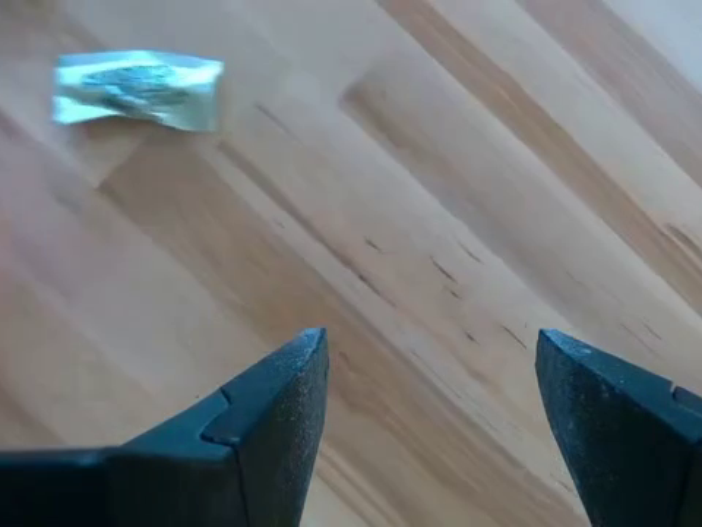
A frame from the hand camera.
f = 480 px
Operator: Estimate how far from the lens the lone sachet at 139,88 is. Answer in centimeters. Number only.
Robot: 18.3
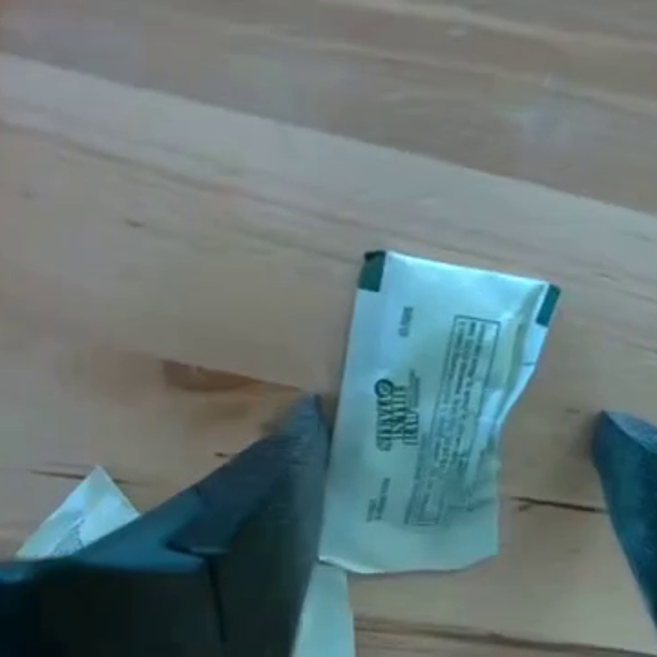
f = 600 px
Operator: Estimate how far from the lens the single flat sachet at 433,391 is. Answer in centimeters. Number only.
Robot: 10.0
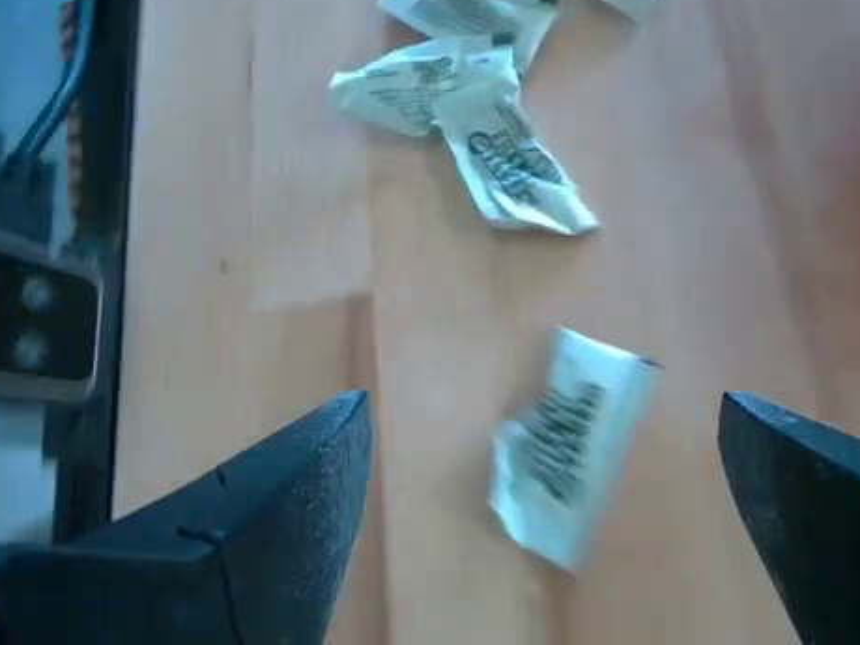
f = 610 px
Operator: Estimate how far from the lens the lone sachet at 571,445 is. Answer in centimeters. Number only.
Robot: 16.5
